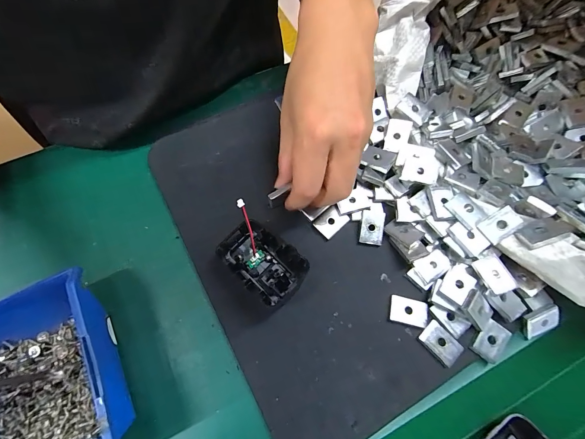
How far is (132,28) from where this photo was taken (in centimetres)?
18.9

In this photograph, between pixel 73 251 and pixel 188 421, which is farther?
pixel 73 251

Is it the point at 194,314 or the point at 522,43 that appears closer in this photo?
the point at 194,314

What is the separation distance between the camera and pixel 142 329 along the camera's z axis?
0.228 m

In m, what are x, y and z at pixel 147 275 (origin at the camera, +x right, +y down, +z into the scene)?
(-0.122, 0.047, 0.244)

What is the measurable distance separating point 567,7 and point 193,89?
39.1 centimetres

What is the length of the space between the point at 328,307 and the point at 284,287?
0.040m

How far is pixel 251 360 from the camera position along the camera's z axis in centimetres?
22.1

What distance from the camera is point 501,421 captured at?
21.5 cm

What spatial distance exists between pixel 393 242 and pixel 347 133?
110mm

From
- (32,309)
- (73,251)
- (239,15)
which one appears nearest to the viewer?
(32,309)

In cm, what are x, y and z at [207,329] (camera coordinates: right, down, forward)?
(-6.7, 8.7, 23.1)

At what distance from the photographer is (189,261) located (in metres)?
0.248

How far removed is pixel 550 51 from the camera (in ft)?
1.019

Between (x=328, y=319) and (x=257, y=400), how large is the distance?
0.254 feet

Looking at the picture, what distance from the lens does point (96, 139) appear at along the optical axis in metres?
0.265

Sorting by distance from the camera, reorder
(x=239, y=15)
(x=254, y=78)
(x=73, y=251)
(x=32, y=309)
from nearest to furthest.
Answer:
(x=32, y=309) < (x=73, y=251) < (x=239, y=15) < (x=254, y=78)

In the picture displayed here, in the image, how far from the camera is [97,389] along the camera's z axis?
161mm

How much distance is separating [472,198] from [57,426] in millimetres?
348

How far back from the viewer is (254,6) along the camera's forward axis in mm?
295

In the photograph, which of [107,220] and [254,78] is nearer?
[107,220]

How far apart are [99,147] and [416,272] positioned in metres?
0.305

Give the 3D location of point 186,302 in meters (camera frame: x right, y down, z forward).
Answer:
(-0.087, 0.067, 0.237)
